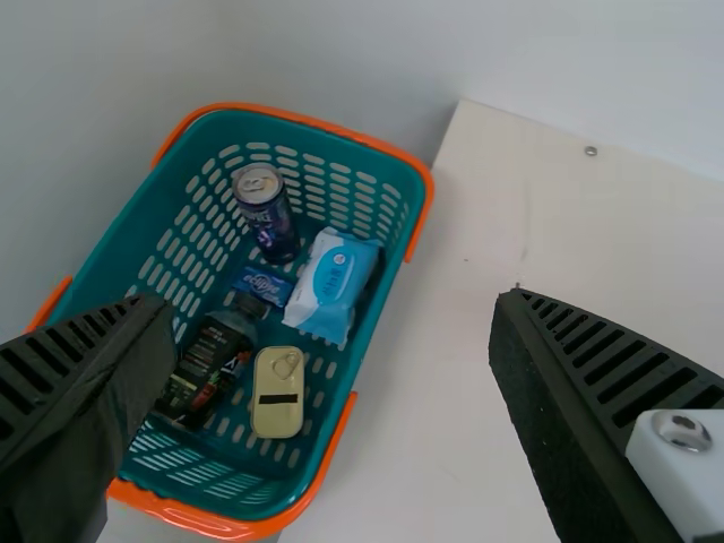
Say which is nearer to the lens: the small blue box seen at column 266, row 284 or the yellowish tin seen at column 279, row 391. The yellowish tin
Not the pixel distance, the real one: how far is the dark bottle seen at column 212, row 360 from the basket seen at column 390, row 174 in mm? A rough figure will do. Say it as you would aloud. Two hundred eighty-three millimetres
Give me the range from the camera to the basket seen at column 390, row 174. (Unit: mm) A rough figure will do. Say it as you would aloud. Four hundred eighty-two millimetres
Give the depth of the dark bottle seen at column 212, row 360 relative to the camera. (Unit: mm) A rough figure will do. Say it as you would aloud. Four hundred eighty-six millimetres
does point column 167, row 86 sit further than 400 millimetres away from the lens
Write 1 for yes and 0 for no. 1
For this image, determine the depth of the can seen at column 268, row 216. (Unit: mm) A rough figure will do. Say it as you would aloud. Four hundred ninety-one millimetres
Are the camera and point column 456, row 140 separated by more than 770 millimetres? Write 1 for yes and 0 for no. 0
